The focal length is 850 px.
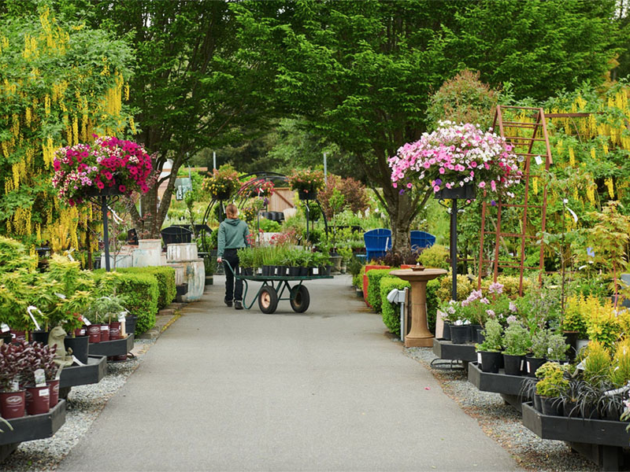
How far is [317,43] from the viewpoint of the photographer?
52.1ft

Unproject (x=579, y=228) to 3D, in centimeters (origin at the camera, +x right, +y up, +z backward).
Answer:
(353, 10, -1159)

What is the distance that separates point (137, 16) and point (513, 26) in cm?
770

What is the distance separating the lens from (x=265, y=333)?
11.2m

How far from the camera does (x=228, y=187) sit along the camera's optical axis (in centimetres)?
2411

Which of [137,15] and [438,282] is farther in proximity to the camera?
[137,15]

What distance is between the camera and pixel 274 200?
132ft

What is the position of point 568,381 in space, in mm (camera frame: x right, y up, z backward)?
(1491, -862, -5107)

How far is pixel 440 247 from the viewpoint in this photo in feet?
53.1

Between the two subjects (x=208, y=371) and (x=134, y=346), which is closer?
(x=208, y=371)

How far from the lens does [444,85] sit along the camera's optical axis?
14506 millimetres

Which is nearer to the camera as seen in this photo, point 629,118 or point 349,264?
point 629,118

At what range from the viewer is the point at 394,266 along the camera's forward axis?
1445 cm

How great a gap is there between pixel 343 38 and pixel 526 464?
12.3 meters

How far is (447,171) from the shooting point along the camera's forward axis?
9.03 meters

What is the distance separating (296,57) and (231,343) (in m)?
7.40

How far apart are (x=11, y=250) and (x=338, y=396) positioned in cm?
290

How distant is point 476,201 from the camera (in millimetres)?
11824

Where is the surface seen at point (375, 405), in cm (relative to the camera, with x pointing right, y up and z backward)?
(48, -136, -683)

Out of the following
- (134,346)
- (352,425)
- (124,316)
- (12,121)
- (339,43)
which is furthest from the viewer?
(339,43)

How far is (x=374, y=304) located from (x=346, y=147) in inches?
185

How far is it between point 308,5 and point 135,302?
805 centimetres

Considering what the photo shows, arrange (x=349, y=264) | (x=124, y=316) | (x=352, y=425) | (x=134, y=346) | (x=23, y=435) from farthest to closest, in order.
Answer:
(x=349, y=264) > (x=134, y=346) > (x=124, y=316) > (x=352, y=425) > (x=23, y=435)
